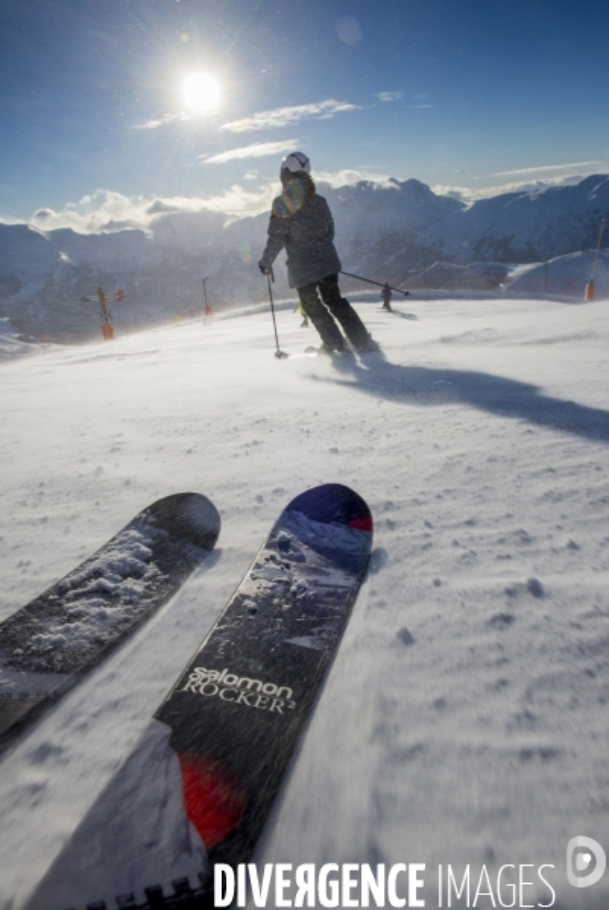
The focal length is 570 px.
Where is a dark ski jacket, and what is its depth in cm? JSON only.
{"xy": [302, 234], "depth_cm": 456.9}
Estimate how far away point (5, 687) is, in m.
1.584
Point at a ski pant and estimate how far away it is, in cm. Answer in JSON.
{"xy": [331, 311], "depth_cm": 491.2}
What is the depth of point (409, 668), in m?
1.559
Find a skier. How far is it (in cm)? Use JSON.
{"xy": [312, 257], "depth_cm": 464.8}
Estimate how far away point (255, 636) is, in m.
1.694
